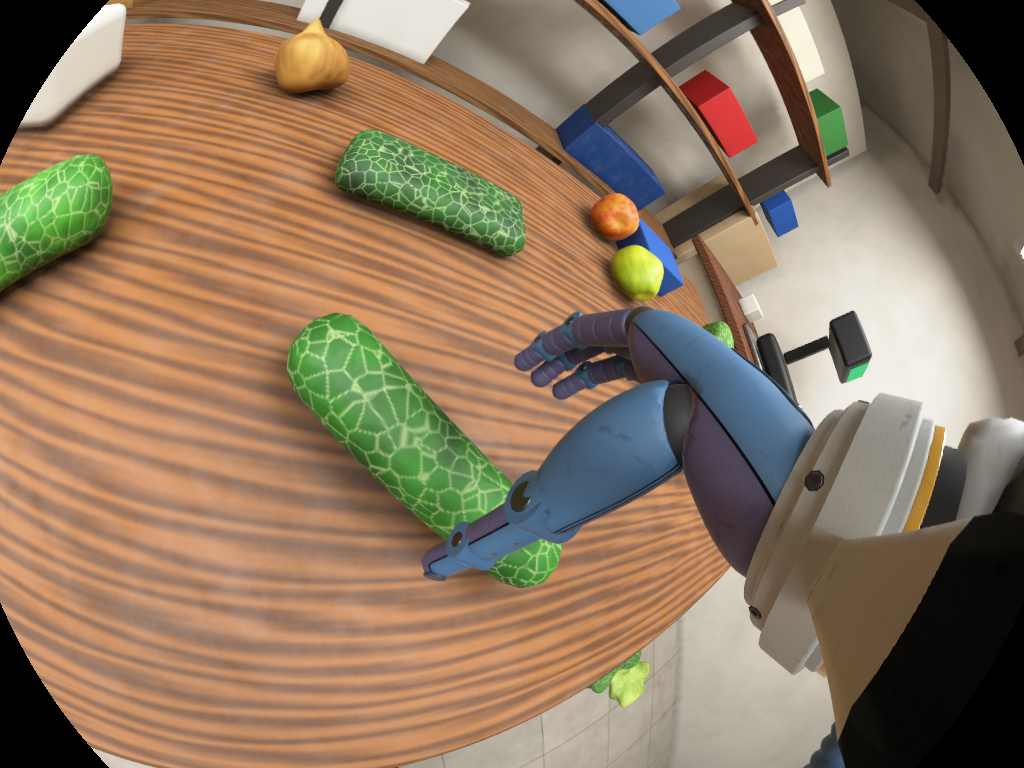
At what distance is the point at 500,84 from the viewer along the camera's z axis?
1.196 m

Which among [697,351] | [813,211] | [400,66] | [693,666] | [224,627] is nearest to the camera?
[697,351]

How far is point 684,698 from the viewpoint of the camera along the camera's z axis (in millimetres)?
1548

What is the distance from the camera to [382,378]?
0.203 metres

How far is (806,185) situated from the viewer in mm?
1531

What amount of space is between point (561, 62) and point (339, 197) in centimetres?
161.4

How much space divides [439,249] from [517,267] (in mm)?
124

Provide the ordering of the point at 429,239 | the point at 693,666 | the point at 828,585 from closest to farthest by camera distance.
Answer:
1. the point at 828,585
2. the point at 429,239
3. the point at 693,666

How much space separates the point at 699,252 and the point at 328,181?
1538 millimetres

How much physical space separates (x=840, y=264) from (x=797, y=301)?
45.7cm

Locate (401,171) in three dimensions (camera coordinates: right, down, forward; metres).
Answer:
(-0.119, -0.228, 0.297)

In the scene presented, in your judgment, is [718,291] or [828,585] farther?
[718,291]

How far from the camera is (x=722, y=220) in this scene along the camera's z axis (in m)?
1.485

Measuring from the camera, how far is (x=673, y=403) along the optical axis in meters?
0.080

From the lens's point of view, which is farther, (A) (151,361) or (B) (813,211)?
(B) (813,211)

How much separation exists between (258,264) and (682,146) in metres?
2.241

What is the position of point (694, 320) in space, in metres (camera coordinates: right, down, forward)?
(0.609, -0.212, 0.994)

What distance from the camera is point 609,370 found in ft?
0.658

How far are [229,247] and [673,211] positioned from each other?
2.231 meters

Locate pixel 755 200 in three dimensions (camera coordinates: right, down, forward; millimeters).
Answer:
(1335, -1006, 1303)

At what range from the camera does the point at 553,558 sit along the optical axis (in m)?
0.243

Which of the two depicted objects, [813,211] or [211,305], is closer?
[211,305]

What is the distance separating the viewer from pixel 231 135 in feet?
0.698
